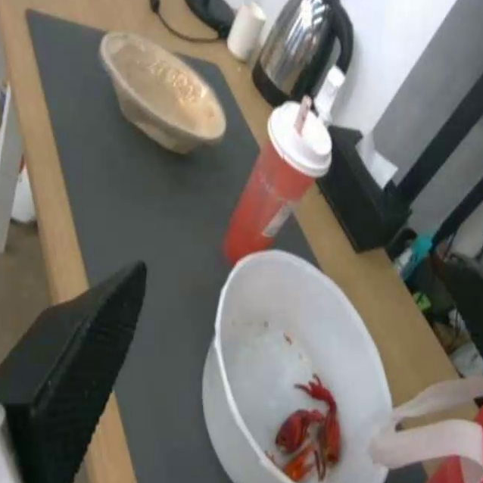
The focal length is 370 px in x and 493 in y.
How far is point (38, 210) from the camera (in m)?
0.438
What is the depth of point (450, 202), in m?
1.315
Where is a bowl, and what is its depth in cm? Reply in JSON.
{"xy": [166, 99], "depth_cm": 63.5}
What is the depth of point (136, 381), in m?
0.393
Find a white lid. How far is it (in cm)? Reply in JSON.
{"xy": [307, 151], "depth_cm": 43.7}
